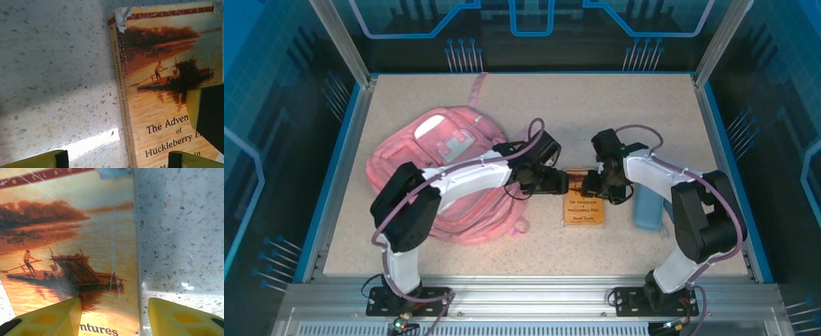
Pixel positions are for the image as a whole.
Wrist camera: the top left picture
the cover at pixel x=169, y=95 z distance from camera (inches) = 6
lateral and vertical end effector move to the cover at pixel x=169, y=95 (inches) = right: 2, then up: 0
